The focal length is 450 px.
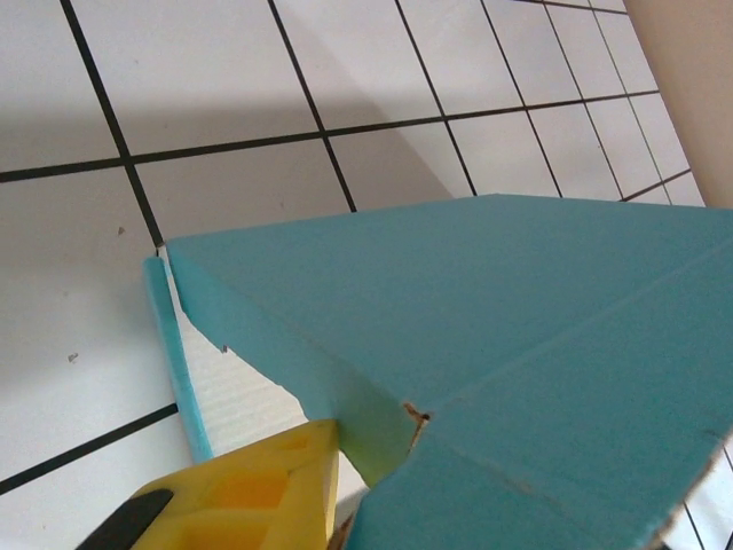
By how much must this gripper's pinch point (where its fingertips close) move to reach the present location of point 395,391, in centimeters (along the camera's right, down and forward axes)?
(0.4, -1.6, -2.1)

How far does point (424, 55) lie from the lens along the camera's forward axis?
305 mm

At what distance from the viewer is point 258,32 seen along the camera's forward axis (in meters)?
0.234

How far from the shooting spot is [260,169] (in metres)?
0.217

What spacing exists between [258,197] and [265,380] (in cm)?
8.4

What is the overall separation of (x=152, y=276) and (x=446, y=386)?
5.65 inches

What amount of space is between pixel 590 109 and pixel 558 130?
7.3 centimetres

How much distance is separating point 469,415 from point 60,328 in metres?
0.154

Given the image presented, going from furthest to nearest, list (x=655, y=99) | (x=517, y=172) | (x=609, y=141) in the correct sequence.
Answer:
1. (x=655, y=99)
2. (x=609, y=141)
3. (x=517, y=172)

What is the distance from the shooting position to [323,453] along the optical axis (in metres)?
0.076

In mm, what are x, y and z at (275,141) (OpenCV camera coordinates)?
(-44, -68, 225)

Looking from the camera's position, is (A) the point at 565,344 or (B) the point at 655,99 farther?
(B) the point at 655,99

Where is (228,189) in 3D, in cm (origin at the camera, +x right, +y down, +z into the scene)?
(-6.2, -4.0, 20.6)

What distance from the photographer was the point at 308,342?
9.1cm

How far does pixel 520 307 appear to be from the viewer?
0.097 metres

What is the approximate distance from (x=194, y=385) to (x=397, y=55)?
0.234m

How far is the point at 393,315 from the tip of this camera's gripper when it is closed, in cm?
2.7

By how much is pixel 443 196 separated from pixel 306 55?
0.114 metres

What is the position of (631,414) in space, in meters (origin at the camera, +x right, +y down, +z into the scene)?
(0.038, 0.019, 0.064)

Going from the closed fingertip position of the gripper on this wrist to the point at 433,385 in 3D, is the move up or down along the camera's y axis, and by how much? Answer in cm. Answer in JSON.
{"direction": "up", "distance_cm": 1.7}

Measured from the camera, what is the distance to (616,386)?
0.229 ft

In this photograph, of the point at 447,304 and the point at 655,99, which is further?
the point at 655,99

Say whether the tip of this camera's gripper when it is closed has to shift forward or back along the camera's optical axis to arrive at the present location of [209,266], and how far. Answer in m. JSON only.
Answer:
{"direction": "forward", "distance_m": 0.049}

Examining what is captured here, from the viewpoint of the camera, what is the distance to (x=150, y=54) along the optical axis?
200 mm

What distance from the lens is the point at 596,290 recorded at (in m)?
0.104

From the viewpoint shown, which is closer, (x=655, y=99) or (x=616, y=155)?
(x=616, y=155)

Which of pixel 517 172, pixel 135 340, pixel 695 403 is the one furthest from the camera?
pixel 517 172
